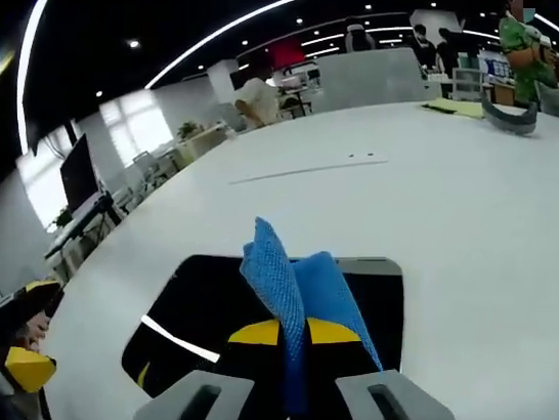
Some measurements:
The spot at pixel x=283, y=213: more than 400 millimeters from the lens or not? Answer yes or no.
No
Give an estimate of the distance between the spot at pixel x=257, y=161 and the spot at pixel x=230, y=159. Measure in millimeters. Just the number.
163
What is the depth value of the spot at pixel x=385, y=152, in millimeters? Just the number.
320
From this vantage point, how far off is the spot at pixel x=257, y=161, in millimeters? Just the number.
496
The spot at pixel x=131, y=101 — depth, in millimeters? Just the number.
3605
